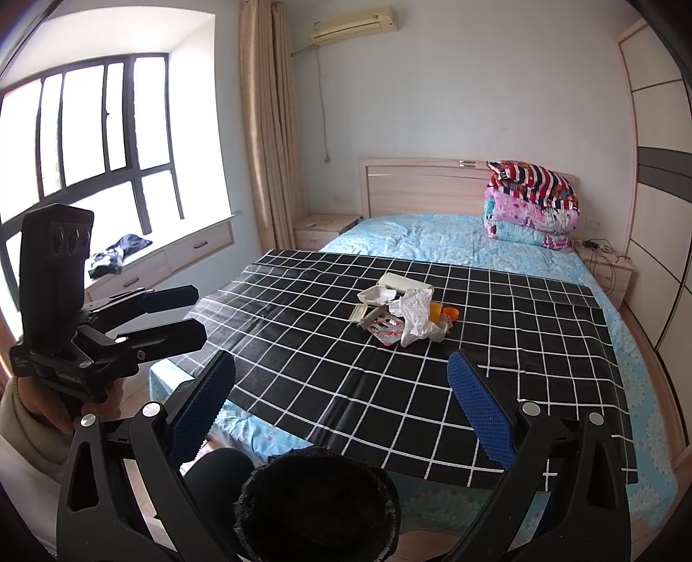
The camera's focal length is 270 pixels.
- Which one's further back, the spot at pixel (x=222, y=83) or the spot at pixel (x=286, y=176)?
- The spot at pixel (x=286, y=176).
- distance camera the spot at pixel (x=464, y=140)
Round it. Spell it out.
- One hundred forty-two centimetres.
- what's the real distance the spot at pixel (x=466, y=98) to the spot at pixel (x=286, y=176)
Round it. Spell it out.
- One hundred thirty-six centimetres.
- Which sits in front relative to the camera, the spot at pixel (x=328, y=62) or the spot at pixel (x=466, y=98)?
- The spot at pixel (x=466, y=98).
